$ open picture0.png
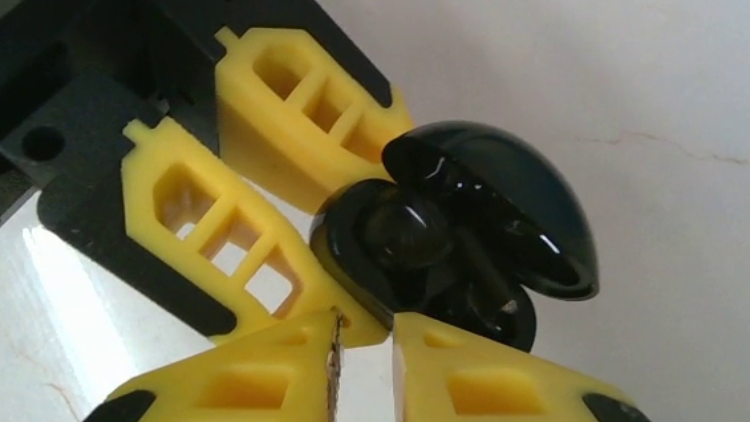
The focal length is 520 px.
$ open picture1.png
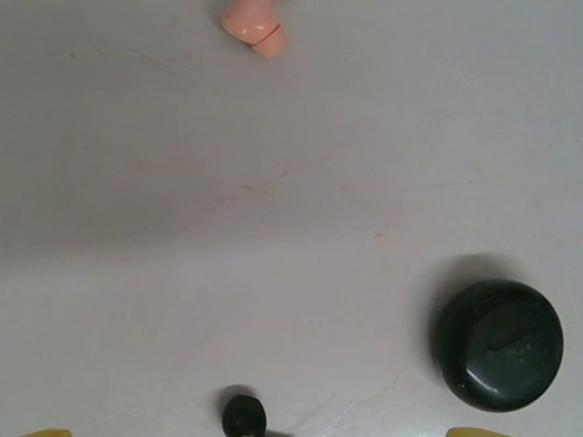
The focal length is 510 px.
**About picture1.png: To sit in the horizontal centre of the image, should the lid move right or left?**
Left

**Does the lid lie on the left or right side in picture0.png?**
Right

